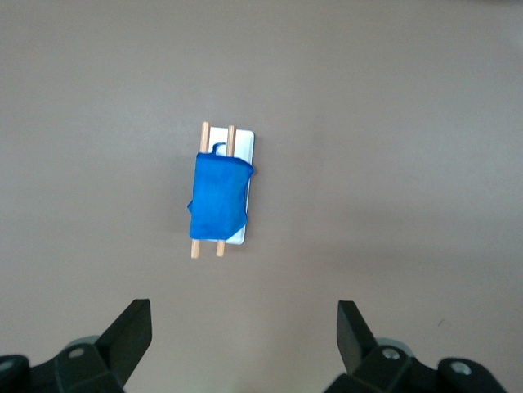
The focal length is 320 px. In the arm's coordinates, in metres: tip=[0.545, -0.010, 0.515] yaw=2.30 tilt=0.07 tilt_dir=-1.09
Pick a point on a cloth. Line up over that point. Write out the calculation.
Cloth: pixel (216, 206)
Where the gripper would land: (277, 211)
Offset right in the picture ≈ -0.102 m
Offset up in the picture ≈ 0.024 m
Picture right, in the arm's axes = (cos(yaw), sin(yaw)) = (cos(2.30), sin(2.30)) = (-0.666, 0.746)
Picture up, in the arm's axes = (-sin(yaw), cos(yaw)) = (-0.746, -0.666)
Move = offset right * picture right + offset up * picture up = -0.102 * (-0.666, 0.746) + 0.024 * (-0.746, -0.666) = (0.050, -0.092) m
New position = tip + move = (0.545, -0.010) + (0.050, -0.092) = (0.595, -0.102) m
Distance to move = sqrt(0.050^2 + (-0.092)^2) = 0.105 m
Already lined up (within 0.02 m)? 0.105 >= 0.02, so no
